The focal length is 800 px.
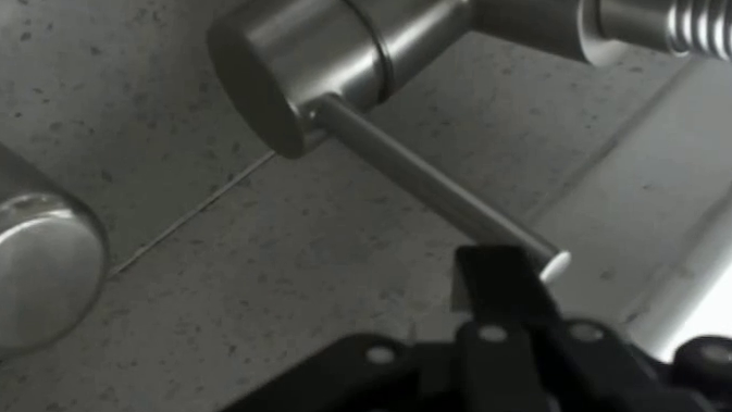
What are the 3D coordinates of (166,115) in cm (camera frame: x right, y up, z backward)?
(-6.7, 3.0, -26.7)

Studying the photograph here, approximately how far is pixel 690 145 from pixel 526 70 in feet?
0.23

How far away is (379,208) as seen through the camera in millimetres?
272

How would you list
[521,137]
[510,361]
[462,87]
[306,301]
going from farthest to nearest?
[462,87] > [521,137] > [306,301] > [510,361]

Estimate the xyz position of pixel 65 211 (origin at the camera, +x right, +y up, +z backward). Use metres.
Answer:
(-0.068, -0.001, -0.179)

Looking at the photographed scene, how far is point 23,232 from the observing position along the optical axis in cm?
17.1

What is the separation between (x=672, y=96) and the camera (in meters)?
0.29

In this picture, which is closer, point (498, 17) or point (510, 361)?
point (510, 361)

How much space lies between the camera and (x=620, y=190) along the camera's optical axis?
0.26 m

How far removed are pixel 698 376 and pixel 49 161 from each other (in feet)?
0.64

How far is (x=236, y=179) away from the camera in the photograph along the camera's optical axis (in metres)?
0.30

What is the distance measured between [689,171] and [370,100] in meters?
0.11

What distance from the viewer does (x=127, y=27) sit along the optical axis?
245 millimetres

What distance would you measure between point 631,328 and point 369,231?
0.10m

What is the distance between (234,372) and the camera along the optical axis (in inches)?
9.16

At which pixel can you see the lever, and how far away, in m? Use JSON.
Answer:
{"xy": [435, 183], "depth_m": 0.190}

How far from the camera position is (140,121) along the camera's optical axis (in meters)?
0.26

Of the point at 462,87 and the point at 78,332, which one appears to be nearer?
the point at 78,332
